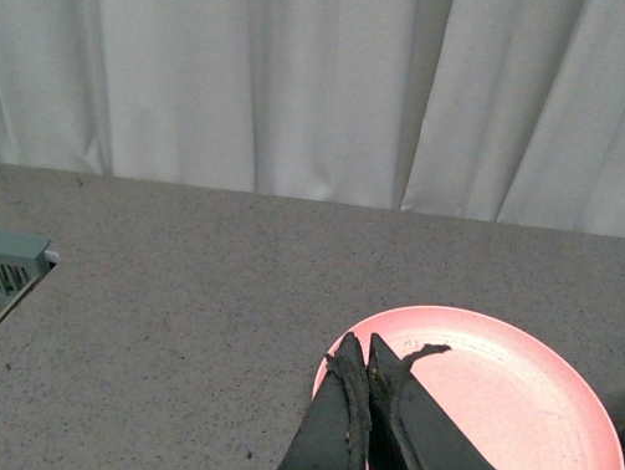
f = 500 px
**What is the depth value of the spot at [168, 57]? Tell me briefly.**
Roughly 23.6 in from the viewpoint.

**Compute the norm of the vector from the spot at [567, 281] to the spot at [568, 419]. Tell me briefly.**
Roughly 8.5 in.

**Compare the spot at [568, 419] with the spot at [606, 255]: which one is closer to the camera? Tell me briefly.**
The spot at [568, 419], I think.

**the depth at the spot at [122, 318]? Tell me briefly.**
I'd say 18.5 in.

**Does the camera see the spot at [257, 137] from a shorter distance than the spot at [567, 281]? Yes or no?**
No

**From this vantage point, how far off is the spot at [98, 85]? Tell me briefly.**
It's about 25.4 in away.

